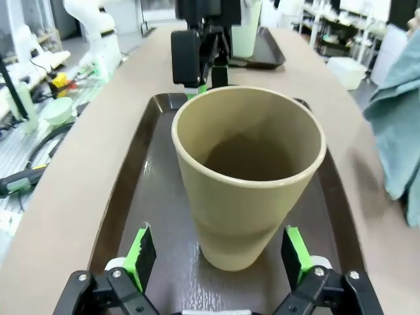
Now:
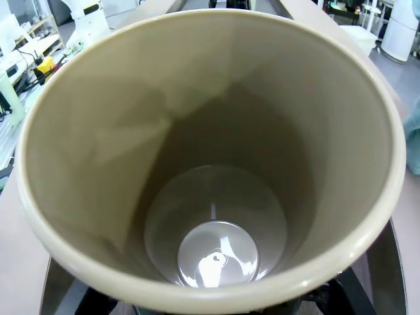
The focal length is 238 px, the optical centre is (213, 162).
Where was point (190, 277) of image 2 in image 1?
hidden
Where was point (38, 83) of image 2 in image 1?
[51, 96]
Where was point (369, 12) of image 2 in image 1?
[359, 44]
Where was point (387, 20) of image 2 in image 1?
[377, 52]
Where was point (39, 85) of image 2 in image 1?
[52, 99]
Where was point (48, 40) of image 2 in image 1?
[60, 56]
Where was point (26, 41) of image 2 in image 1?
[37, 53]
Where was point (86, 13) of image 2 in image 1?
[102, 37]
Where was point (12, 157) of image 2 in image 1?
[29, 162]
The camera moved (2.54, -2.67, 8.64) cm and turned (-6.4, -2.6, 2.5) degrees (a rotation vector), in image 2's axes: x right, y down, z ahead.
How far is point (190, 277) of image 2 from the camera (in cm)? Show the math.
Match in image 1: hidden, so can't triangulate
Depth ~ 13.4 cm
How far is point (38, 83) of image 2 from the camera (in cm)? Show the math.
Match in image 1: (51, 96)
Lens distortion: too large to triangulate
Depth ~ 64.6 cm
